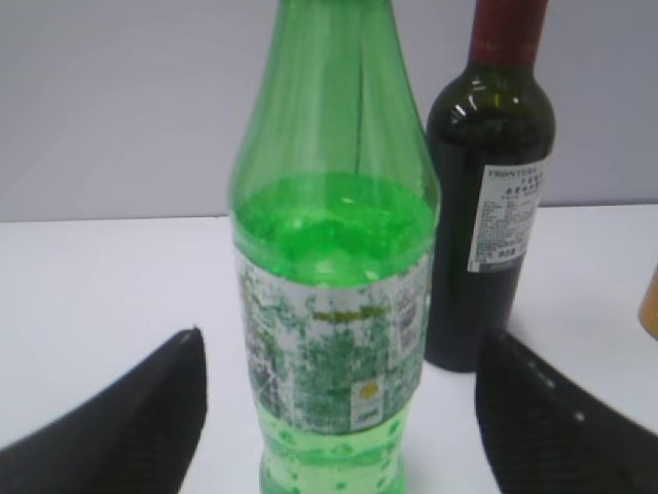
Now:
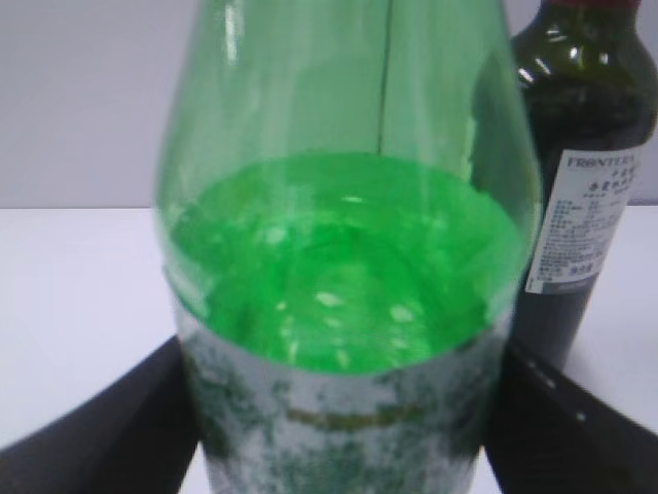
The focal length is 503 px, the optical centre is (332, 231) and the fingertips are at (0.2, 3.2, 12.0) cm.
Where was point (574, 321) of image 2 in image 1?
[509, 295]
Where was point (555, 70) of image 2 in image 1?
[479, 108]
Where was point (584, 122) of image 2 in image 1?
[500, 145]
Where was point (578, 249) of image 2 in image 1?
[502, 237]
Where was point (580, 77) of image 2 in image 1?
[496, 113]
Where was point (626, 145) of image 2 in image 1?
[532, 160]
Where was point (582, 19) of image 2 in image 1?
[495, 74]
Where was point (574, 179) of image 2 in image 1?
[494, 186]
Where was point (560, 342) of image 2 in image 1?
[500, 311]
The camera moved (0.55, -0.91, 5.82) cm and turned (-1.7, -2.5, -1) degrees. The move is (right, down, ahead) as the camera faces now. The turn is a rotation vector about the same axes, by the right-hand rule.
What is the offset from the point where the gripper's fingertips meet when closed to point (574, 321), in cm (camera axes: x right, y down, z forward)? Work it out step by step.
Match in image 1: (509, 295)
Lens distortion: small
Corrected for the turn = (509, 295) rotated by (1.7, 2.5, 1) degrees = (532, 284)
Disparity in x = 532 - 574 = -42 px
Pixels from centre = 532 - 332 = 200 px
Depth = (focal length · move right - pixels from centre · move ahead) / disparity = (503 · 0.55 - 200 · 5.82) / (-42) = (276.65 - 1164) / (-42) = -887.35 / (-42) = 21.1 cm
Right of the camera = (x - centre x) · depth / focal length = (574 - 332) · 21.1 / 503 = 10.2 cm
Down from the camera = (y - centre y) · depth / focal length = (321 - 231) · 21.1 / 503 = 3.8 cm
Offset = (right, down, depth) - fingertips = (10.2, 3.8, 21.1) - (0.2, 3.2, 12.0) = (10.0, 0.6, 9.1) cm
Between the fingers? no
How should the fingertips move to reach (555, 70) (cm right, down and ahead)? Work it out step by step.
Match in image 1: (479, 108)
Lens distortion: small
Corrected for the turn = (479, 108) rotated by (1.7, 2.5, 1) degrees = (507, 93)
Disparity in x = 507 - 555 = -48 px
Pixels from centre = 507 - 332 = 175 px
Depth = (focal length · move right - pixels from centre · move ahead) / disparity = (503 · 0.55 - 175 · 5.82) / (-48) = (276.65 - 1018.5) / (-48) = -741.85 / (-48) = 15.5 cm
Right of the camera = (x - centre x) · depth / focal length = (555 - 332) · 15.5 / 503 = 6.9 cm
Down from the camera = (y - centre y) · depth / focal length = (70 - 231) · 15.5 / 503 = -5.0 cm
Offset = (right, down, depth) - fingertips = (6.9, -5.0, 15.5) - (0.2, 3.2, 12.0) = (6.7, -8.2, 3.5) cm
Between the fingers? no
